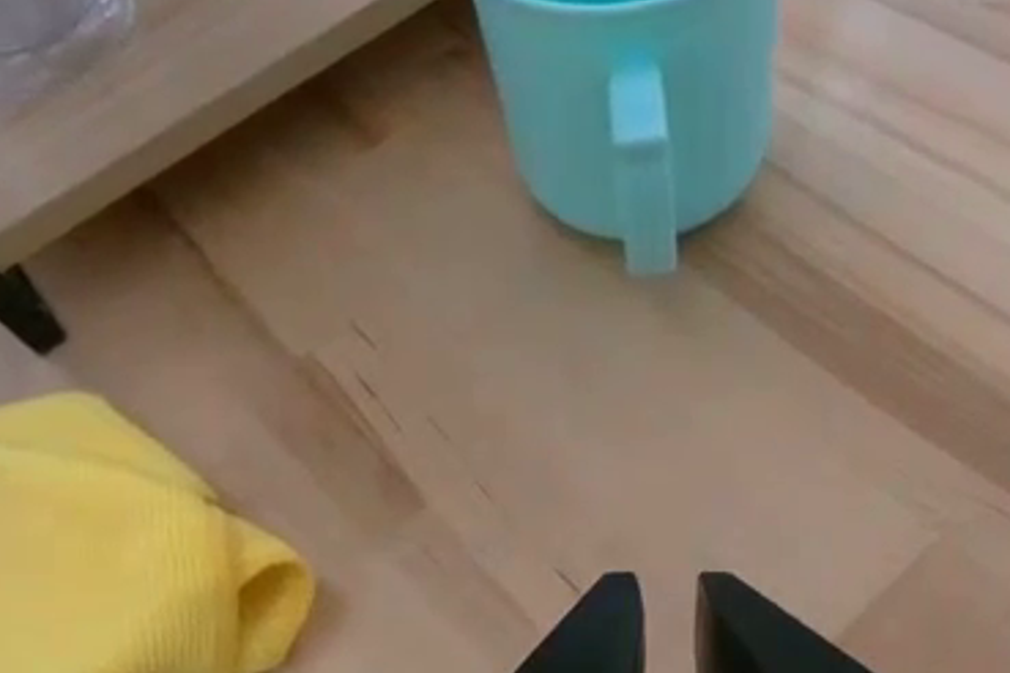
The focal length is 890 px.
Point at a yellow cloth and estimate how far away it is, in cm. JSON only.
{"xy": [9, 603], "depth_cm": 21.0}
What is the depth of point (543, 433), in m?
0.260
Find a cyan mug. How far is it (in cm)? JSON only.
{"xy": [630, 36], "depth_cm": 21.5}
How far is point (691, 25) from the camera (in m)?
0.218
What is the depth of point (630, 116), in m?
0.209
